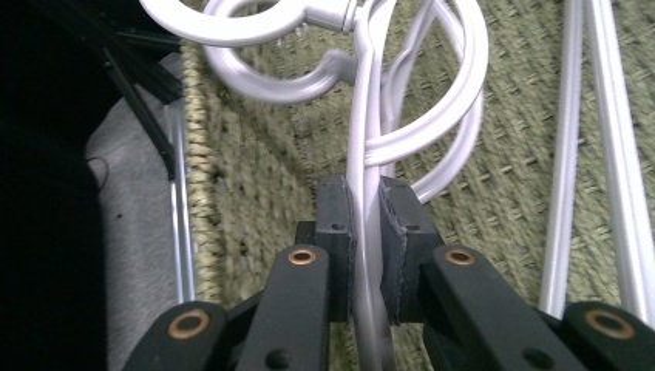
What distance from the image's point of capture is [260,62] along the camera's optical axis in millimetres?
213

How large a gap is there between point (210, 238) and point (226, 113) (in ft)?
0.190

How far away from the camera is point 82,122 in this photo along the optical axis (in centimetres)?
110.4

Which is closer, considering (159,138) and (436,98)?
(436,98)

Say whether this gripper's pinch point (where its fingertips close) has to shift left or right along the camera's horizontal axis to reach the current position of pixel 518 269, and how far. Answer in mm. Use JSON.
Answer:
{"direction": "right", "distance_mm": 85}

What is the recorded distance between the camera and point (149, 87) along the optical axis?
1.157m

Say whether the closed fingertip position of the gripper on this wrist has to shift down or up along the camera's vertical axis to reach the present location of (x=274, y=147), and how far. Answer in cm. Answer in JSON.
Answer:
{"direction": "up", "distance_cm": 2.7}

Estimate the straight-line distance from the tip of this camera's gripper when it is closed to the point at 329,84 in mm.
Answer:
58

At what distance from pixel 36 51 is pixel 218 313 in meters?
1.203

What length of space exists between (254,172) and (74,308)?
3.343ft

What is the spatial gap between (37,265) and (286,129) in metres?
0.934

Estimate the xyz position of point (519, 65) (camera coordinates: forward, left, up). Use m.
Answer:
(0.204, -0.117, 0.073)

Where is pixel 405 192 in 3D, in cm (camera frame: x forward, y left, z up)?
(9.4, -2.2, -0.2)

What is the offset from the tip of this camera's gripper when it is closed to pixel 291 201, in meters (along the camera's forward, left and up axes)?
(0.060, 0.029, -0.001)

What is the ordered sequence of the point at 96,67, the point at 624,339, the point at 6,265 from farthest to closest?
1. the point at 96,67
2. the point at 6,265
3. the point at 624,339

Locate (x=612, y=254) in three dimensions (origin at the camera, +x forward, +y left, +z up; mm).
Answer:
(156, -133, -32)

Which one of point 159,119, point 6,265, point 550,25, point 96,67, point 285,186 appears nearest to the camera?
point 285,186

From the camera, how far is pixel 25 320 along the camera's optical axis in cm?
74.4

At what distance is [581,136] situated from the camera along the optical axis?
0.586 ft

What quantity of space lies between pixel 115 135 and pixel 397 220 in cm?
146.0

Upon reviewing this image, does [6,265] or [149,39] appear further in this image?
[149,39]

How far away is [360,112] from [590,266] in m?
0.142

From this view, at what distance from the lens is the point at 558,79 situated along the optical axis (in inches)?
7.59

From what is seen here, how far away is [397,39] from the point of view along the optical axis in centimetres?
23.9

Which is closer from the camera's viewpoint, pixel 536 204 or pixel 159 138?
pixel 536 204

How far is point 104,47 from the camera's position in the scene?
98.5 cm

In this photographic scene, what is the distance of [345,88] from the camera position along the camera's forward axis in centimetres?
23.9
